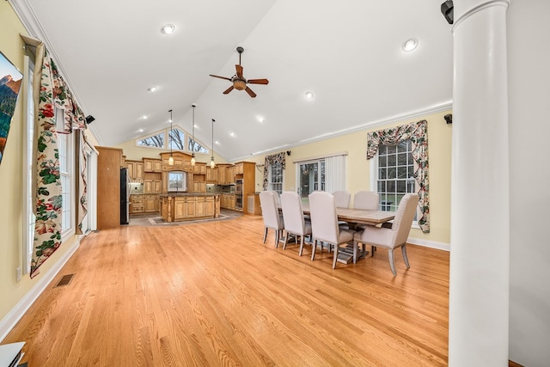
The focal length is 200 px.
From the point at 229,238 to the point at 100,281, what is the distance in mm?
2187

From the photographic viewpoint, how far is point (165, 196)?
6324mm

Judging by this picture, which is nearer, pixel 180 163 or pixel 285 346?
pixel 285 346

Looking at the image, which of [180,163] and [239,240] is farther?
[180,163]

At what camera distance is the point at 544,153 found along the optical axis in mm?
1129

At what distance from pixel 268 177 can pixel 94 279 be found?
19.7ft

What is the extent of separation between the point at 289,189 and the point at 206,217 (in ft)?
9.86

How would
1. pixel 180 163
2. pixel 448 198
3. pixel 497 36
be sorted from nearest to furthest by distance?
pixel 497 36, pixel 448 198, pixel 180 163

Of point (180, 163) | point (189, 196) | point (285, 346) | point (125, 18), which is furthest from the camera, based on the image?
point (180, 163)

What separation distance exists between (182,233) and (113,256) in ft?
5.32

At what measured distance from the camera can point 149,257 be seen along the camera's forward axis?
3.09 meters

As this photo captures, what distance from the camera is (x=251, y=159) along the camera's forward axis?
8.94m

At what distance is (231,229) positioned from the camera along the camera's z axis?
205 inches

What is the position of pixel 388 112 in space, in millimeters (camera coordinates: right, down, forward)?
(2290, -1445, 4086)

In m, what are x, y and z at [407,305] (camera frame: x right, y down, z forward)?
(1.22, 1.12, 1.85)

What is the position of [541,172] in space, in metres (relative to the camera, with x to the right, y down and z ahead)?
(1.50, -0.06, 1.14)

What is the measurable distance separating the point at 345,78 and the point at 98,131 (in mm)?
6037

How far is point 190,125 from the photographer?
8.82 m

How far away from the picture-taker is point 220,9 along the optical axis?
2643 mm

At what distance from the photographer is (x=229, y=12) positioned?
2.79m

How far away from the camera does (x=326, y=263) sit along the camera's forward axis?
9.43 feet

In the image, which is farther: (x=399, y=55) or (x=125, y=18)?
(x=399, y=55)

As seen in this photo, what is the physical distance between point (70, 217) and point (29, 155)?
1999 millimetres
